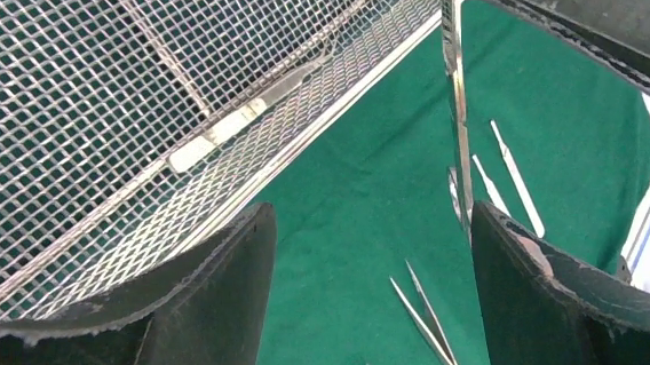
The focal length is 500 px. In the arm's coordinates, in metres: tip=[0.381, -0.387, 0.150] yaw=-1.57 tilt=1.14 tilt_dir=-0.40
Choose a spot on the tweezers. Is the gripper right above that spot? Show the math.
Tweezers: at (431, 332)
Spot straight below the gripper: (208, 211)
Offset right in the picture ≈ 0.167 m
Offset up in the picture ≈ -0.088 m
Picture right, in the arm's axes = (cos(yaw), sin(yaw)) = (cos(-1.57), sin(-1.57)) = (0.001, -1.000)
Picture up, in the arm's axes = (-sin(yaw), cos(yaw)) = (1.000, 0.001)
Move = offset right · picture right + offset up · picture up = 0.167 · (0.001, -1.000) + (-0.088) · (1.000, 0.001) = (-0.088, -0.167) m
Target = tip + move = (0.381, -0.387) + (-0.088, -0.167) = (0.293, -0.554) m
Distance to move = √((-0.088)² + (-0.167)²) = 0.189 m
Lined up (within 0.02 m)? 0.189 ≥ 0.02, so no
